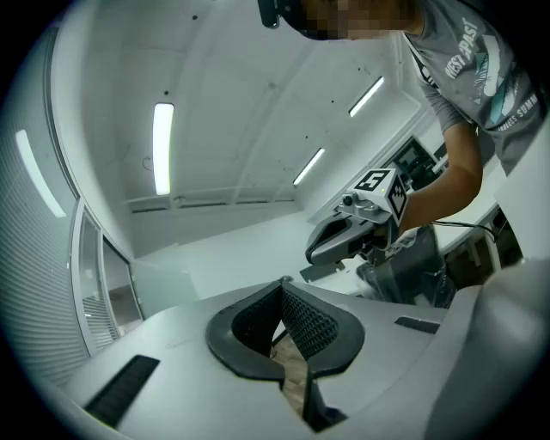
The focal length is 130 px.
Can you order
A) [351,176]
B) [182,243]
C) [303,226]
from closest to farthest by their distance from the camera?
1. [182,243]
2. [351,176]
3. [303,226]

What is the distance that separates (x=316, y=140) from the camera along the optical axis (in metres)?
3.415

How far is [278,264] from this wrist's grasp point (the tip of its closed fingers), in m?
3.203

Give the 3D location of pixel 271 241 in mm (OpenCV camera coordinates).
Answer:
(-149, 605, 3462)

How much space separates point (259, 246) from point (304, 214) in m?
2.570

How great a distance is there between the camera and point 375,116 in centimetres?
255.8

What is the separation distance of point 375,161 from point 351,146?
86.4 cm

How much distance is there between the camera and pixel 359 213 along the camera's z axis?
0.202 metres

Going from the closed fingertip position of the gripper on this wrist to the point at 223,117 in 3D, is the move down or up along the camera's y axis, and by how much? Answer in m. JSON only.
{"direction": "up", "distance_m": 1.821}

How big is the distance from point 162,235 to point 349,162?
5242mm

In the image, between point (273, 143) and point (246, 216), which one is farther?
point (246, 216)

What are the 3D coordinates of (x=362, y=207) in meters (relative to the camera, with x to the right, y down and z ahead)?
(0.143, -0.020, 0.197)

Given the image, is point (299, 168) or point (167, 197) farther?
point (299, 168)

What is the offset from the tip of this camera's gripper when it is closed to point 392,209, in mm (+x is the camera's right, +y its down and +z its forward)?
(164, -69, 47)

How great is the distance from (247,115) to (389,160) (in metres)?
3.738

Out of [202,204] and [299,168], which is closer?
[202,204]

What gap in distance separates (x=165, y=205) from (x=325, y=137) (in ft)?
15.402

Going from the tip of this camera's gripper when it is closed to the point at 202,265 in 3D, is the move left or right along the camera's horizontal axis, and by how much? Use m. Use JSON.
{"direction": "left", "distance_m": 1.471}

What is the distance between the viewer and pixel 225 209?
3.483m

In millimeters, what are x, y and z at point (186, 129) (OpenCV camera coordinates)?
(-1501, -1484, 1618)

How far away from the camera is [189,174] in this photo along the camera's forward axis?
234.8cm

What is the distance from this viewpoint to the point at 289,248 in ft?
11.906

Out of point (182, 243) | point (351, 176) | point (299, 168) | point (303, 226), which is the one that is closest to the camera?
point (182, 243)

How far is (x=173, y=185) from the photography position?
7.220 ft

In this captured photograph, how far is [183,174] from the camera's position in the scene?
226.2cm

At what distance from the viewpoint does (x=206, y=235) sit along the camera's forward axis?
8.920 ft

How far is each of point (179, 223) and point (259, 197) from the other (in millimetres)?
2596
